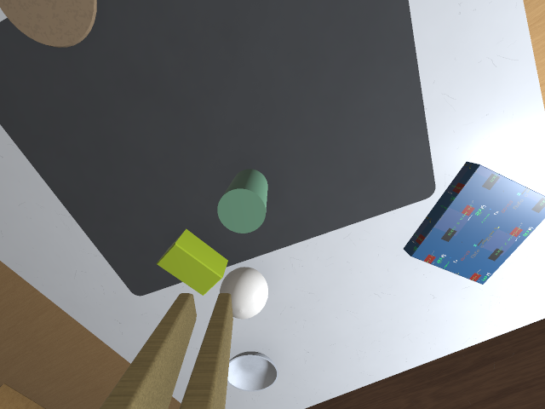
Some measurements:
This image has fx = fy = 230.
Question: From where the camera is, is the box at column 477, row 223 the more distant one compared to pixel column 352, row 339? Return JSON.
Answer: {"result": false}

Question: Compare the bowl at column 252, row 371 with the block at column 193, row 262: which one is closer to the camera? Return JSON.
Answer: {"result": "block"}

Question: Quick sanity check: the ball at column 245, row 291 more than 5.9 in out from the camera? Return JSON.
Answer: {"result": true}

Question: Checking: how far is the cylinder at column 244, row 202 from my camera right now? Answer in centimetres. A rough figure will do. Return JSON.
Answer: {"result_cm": 22}

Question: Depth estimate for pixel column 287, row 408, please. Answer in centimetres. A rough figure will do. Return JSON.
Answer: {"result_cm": 49}

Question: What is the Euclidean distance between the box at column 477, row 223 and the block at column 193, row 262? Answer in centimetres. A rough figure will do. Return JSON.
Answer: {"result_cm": 38}

